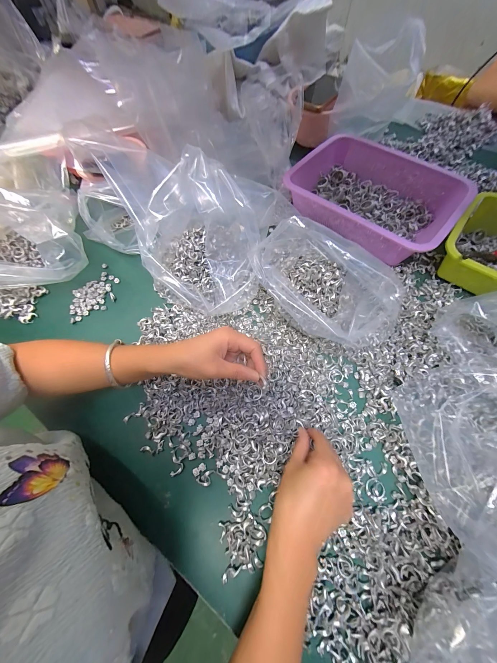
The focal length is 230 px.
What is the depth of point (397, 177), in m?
0.420
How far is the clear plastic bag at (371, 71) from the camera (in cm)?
46.0
